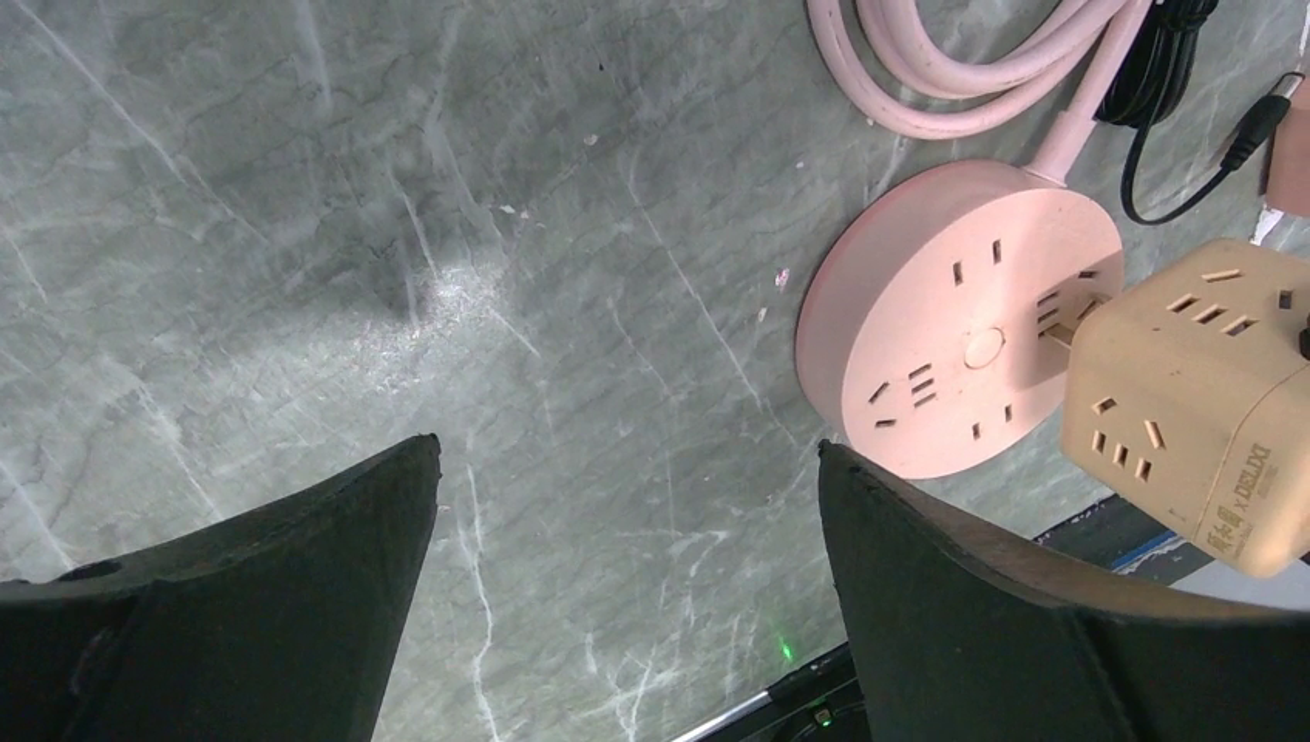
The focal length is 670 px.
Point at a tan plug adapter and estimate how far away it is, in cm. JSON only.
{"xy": [1185, 432], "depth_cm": 15.5}
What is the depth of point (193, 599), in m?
0.070
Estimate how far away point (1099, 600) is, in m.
0.065
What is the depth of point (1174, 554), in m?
0.379
